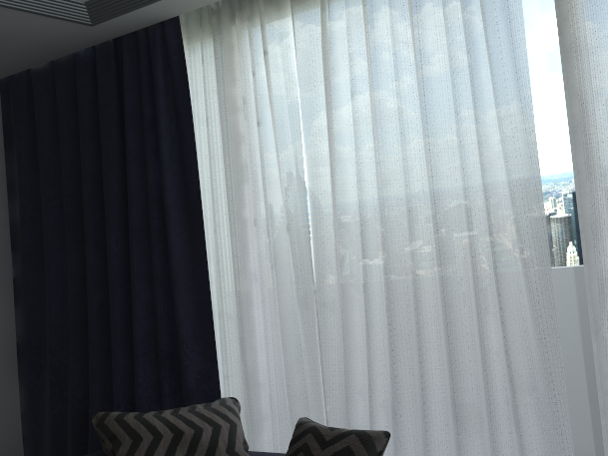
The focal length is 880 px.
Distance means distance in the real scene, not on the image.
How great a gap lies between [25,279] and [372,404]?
241 centimetres

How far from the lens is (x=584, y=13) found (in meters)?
3.23

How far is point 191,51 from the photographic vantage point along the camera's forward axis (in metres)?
4.46

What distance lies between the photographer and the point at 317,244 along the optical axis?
401cm

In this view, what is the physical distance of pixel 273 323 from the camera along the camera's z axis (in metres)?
4.19

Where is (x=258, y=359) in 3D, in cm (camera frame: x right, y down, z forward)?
(-22, 63, 425)

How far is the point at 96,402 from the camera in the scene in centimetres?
477

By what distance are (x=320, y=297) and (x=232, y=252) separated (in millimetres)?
540

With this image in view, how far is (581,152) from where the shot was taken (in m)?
3.37

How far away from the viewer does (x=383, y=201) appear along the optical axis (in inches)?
148

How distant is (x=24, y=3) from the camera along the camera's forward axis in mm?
3981

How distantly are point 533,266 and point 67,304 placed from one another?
2.75m

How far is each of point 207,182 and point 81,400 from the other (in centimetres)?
149

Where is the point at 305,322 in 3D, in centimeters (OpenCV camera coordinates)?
(1, 43, 405)

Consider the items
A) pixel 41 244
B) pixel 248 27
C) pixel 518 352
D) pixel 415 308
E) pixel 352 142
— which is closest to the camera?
pixel 518 352

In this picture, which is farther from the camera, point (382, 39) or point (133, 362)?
point (133, 362)

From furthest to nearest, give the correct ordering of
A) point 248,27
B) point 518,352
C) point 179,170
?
1. point 179,170
2. point 248,27
3. point 518,352

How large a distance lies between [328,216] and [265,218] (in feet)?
1.21

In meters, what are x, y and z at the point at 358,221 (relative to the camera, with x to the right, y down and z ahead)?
(0.24, -0.03, 3.93)

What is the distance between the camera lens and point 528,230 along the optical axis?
11.2ft

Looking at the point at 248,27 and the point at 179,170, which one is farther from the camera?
the point at 179,170

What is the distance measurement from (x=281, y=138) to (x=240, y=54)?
0.49 meters
